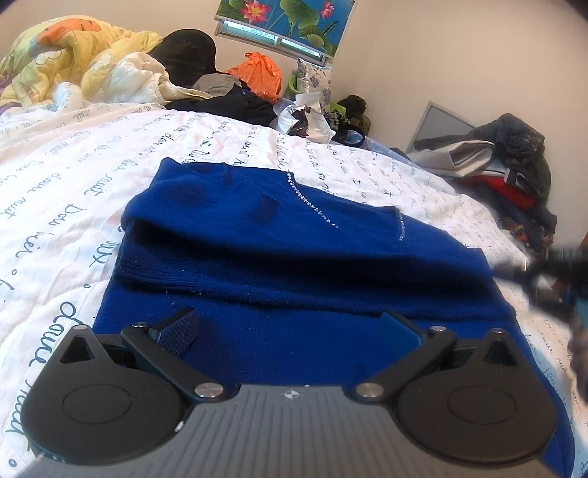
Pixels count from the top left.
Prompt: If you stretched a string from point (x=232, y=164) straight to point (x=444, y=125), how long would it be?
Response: They're about 224.6 cm apart.

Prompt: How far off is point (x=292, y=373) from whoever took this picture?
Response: Estimated at 13.4 cm.

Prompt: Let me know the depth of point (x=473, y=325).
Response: The camera is 20.7 cm from point (x=473, y=325).

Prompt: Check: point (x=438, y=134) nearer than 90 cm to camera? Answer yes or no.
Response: no

